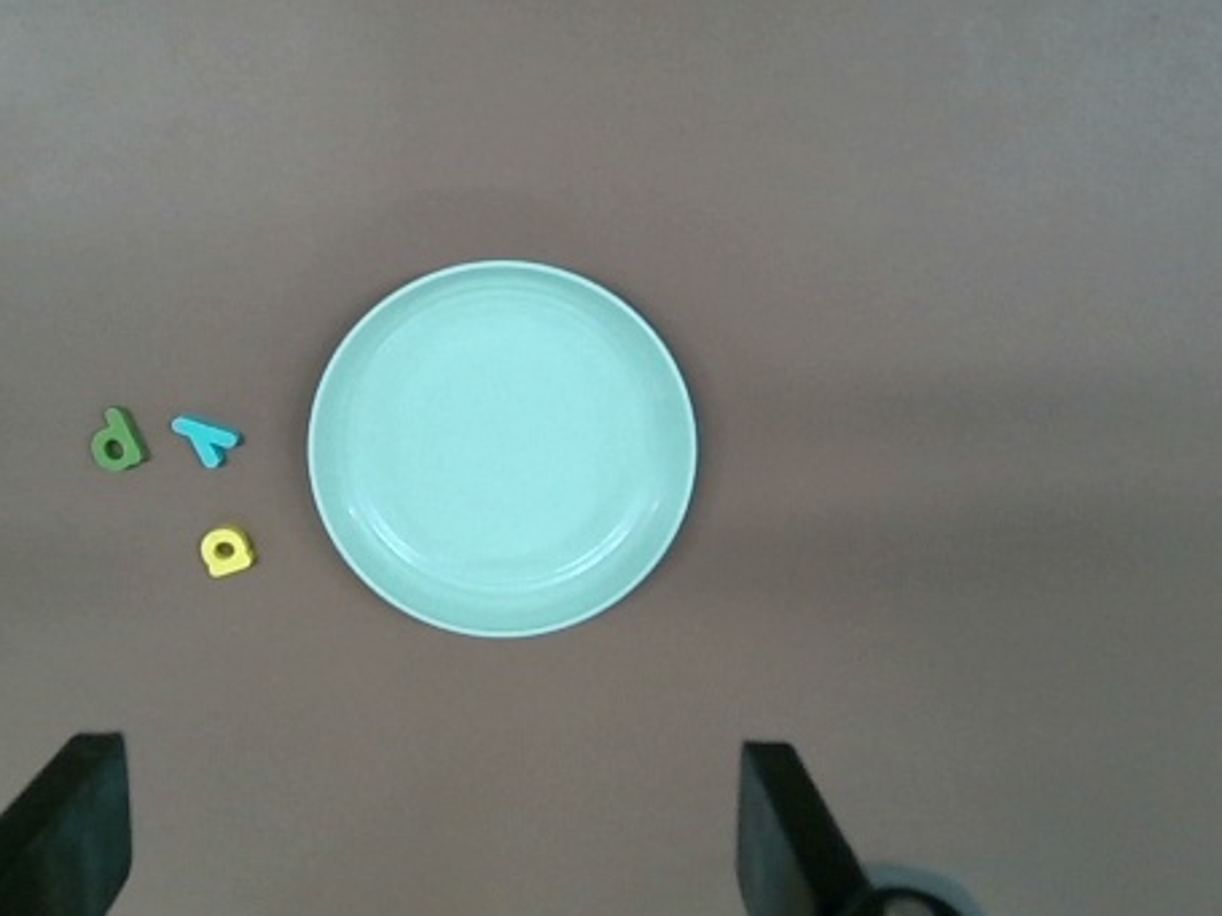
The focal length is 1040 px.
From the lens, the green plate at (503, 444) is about 0.55 m away.
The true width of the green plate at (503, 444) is 0.20 m.
